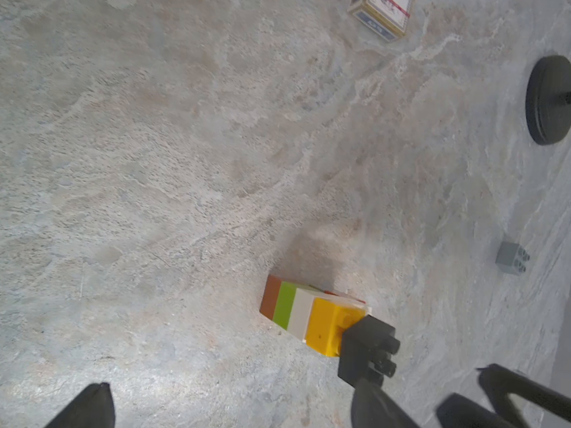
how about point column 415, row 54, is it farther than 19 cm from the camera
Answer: yes
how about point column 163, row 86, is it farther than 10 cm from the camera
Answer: yes
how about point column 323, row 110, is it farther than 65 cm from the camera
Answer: no
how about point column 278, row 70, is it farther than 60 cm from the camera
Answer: no
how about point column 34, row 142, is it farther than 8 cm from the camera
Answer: yes
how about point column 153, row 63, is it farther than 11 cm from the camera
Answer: yes
